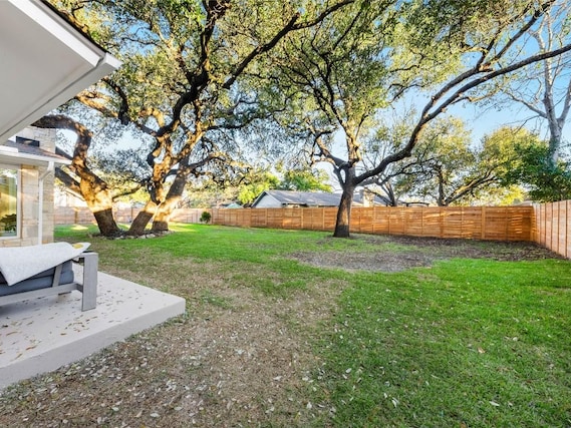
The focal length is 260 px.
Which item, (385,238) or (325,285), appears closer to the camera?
(325,285)

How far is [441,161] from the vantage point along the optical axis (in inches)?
663

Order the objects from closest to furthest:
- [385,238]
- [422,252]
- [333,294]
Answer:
[333,294], [422,252], [385,238]

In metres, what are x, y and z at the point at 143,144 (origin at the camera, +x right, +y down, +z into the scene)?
(-7.06, -3.42, 12.66)

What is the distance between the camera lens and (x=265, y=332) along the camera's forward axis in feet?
10.2

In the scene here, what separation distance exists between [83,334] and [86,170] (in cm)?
1040

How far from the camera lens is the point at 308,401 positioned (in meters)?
2.05

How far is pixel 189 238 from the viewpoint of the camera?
11.6 m

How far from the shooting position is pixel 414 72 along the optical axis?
9545 mm

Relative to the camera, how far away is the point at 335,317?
140 inches

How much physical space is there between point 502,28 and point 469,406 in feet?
27.3

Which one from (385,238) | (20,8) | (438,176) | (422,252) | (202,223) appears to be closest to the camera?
(20,8)

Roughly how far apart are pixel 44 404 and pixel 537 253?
38.3 ft

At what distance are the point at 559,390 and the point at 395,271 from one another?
3850mm

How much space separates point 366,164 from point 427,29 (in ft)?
40.6

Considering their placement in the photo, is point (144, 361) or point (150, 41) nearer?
point (144, 361)

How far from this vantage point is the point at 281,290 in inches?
180

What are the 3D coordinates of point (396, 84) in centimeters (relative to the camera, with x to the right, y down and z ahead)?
(423, -495, 1030)

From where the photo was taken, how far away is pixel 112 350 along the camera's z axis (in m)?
2.51

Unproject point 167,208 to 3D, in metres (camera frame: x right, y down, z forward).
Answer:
(-5.96, -0.25, 12.90)

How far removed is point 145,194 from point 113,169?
17.5 meters

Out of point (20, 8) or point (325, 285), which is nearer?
point (20, 8)

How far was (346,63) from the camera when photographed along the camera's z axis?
7936 mm
